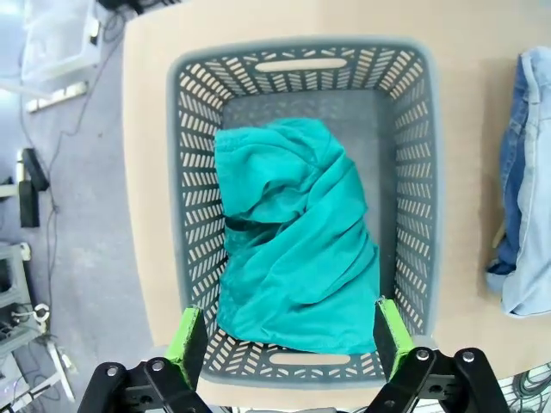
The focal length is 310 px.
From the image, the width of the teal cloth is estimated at 154 mm.
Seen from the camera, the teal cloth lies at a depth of 274 mm.
